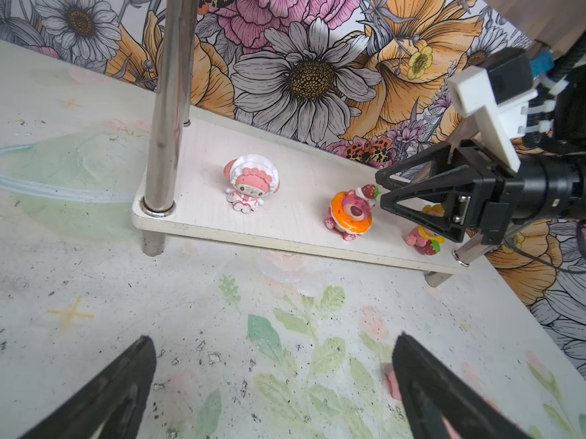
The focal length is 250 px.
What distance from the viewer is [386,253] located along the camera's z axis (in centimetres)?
34.7

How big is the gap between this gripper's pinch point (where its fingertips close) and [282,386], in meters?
0.18

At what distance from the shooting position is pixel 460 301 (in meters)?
0.47

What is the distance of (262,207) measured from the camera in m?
0.29

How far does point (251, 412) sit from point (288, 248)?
0.15 meters

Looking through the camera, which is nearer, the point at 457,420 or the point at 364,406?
the point at 457,420

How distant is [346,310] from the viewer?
33.7 cm

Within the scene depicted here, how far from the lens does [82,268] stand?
222 millimetres

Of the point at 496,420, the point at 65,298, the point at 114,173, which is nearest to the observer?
the point at 496,420

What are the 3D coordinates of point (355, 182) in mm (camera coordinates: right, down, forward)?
(109, -63, 447)

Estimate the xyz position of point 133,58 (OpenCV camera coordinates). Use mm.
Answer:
(-319, -301, 462)

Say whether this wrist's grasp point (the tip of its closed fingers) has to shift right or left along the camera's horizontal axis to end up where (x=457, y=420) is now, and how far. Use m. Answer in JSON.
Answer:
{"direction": "right", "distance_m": 0.051}

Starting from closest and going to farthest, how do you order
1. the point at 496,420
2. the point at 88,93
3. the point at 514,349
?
1. the point at 496,420
2. the point at 88,93
3. the point at 514,349

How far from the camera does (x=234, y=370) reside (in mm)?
230

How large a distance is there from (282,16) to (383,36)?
22.0 centimetres

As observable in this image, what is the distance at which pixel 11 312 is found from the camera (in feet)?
0.59

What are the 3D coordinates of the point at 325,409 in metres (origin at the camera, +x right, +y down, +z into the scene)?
(0.030, 0.171, 0.246)

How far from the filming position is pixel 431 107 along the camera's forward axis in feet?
2.19

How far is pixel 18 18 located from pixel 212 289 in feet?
1.88

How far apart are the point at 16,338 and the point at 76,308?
0.04m

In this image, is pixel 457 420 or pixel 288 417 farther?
pixel 288 417

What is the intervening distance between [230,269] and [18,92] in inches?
15.20

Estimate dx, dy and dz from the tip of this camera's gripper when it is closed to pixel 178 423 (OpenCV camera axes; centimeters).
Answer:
(-8.2, 9.9, 9.4)

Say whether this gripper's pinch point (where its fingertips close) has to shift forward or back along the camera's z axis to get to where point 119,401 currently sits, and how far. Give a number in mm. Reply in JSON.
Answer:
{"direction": "back", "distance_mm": 23}

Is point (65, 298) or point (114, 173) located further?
point (114, 173)

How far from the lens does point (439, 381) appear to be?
7.7cm

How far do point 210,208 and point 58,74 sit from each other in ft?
1.29
